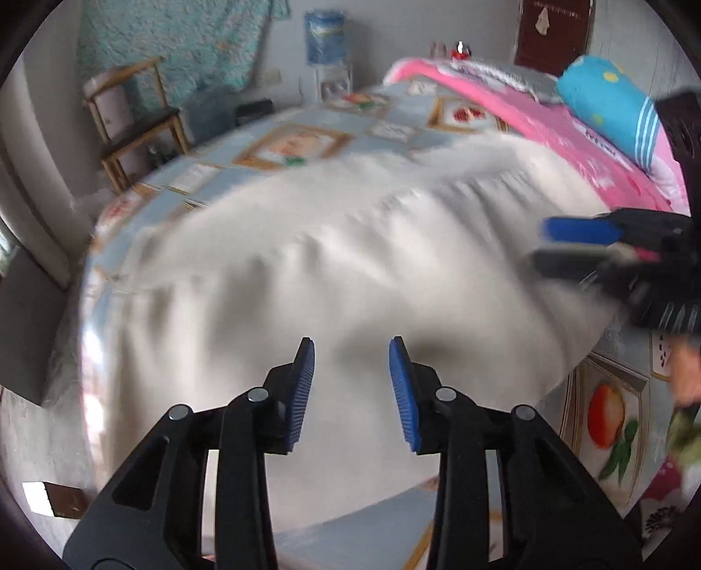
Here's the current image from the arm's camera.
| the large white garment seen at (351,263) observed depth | 17 centimetres |
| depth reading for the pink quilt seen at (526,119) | 36 centimetres |
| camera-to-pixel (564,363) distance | 12 centimetres |
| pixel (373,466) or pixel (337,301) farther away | Pixel (337,301) |
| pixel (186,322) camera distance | 14 centimetres |
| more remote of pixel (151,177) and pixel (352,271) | Pixel (151,177) |
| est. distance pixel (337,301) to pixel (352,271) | 2 centimetres |
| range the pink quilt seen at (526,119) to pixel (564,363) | 46 centimetres |
